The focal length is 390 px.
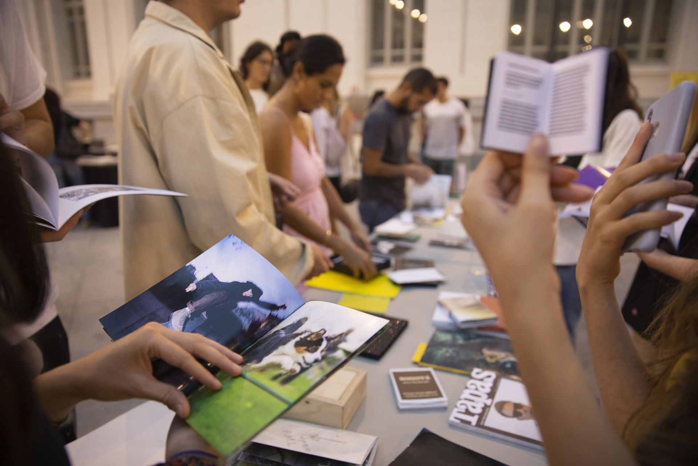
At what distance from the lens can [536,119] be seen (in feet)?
1.44

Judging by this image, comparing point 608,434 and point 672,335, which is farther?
point 672,335

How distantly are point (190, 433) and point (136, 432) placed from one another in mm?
481

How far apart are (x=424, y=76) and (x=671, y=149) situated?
249 cm

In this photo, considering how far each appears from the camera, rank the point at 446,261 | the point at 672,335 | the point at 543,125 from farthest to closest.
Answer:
1. the point at 446,261
2. the point at 672,335
3. the point at 543,125

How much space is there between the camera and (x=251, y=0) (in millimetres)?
9219

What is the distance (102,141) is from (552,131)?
826cm

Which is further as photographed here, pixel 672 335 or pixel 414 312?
pixel 414 312

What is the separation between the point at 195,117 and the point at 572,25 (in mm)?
10551

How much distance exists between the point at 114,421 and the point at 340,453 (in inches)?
20.9

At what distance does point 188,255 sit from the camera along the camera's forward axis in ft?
3.27

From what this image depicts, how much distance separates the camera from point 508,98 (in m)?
0.43

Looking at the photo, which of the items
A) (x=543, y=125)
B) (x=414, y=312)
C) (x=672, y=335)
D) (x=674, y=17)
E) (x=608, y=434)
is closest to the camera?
(x=608, y=434)

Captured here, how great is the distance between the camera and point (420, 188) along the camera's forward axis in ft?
10.1

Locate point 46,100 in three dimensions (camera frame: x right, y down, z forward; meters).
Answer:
(-2.89, -1.26, 3.73)

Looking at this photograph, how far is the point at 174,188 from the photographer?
0.92 m

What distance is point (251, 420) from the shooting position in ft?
1.46

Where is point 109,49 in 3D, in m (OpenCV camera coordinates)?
(-3.77, -2.89, 6.16)

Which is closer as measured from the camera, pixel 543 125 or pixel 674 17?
pixel 543 125

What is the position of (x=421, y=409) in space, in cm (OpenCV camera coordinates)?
(17, 42, 93)

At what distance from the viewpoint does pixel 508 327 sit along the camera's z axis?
1.33ft

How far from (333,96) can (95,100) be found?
8073 millimetres

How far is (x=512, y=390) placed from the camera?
3.10 feet
